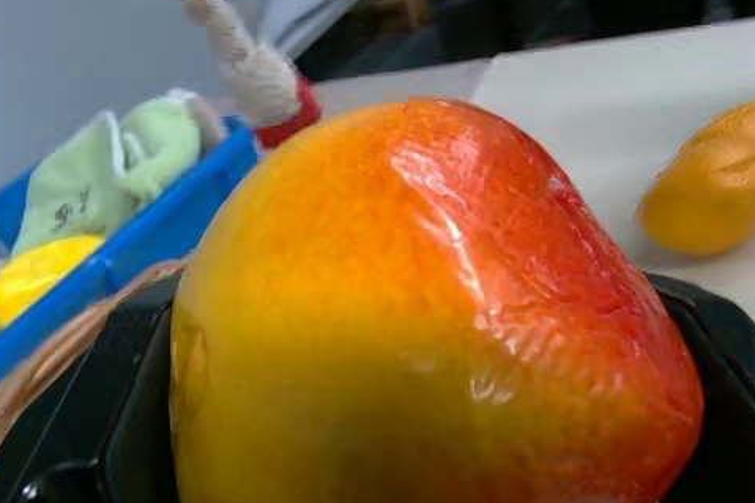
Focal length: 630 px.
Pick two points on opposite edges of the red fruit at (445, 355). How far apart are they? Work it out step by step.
Actual span ≈ 5.9 cm
Opposite edges: (172, 355), (689, 355)
Apparent span = 689 - 172 = 517 px
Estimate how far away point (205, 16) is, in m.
0.179
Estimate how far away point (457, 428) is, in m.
0.059
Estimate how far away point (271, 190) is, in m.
0.071
